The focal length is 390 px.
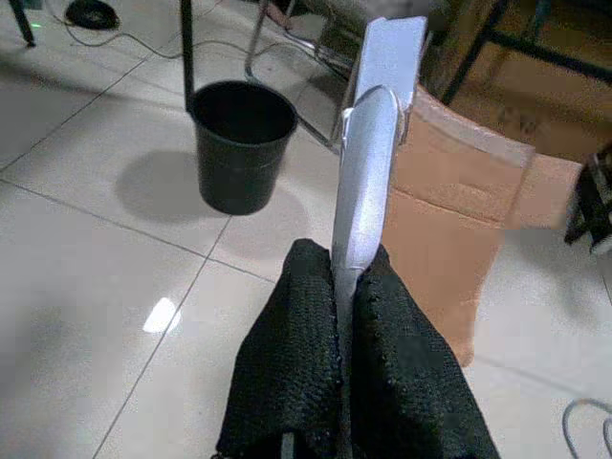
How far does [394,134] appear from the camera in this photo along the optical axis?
0.307 ft

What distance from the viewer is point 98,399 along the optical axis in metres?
0.694

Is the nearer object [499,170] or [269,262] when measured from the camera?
[499,170]

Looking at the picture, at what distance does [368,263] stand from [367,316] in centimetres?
1.4

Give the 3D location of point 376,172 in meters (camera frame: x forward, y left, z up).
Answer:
(0.085, -0.016, 0.011)

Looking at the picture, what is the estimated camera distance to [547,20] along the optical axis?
0.893m

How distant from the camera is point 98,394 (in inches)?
27.53

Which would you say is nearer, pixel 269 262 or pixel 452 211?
pixel 452 211

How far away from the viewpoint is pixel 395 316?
0.065 metres

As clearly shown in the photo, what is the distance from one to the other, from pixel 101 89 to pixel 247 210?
0.645 m

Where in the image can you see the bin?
[241, 143]

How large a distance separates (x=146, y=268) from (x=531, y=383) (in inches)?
36.01

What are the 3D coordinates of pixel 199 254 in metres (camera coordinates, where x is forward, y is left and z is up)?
(0.916, 0.250, -0.076)

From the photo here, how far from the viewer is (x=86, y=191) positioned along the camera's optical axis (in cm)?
95.5

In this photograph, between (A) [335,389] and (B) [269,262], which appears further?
(B) [269,262]

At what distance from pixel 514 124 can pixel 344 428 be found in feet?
4.190

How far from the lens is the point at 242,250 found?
0.946 metres

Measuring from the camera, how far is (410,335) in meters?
0.063
